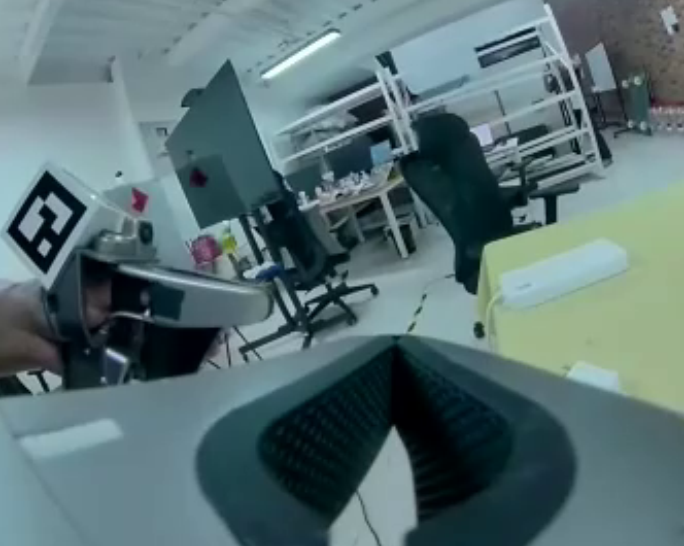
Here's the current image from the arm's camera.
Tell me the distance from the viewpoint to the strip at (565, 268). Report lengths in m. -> approximately 0.46 m
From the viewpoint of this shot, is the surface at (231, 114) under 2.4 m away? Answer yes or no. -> yes
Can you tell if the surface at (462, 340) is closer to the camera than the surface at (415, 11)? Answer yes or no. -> yes
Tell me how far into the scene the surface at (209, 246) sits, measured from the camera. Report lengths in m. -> approximately 2.70 m
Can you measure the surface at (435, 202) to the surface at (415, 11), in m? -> approximately 3.45 m
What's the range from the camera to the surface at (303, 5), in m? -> approximately 2.55 m
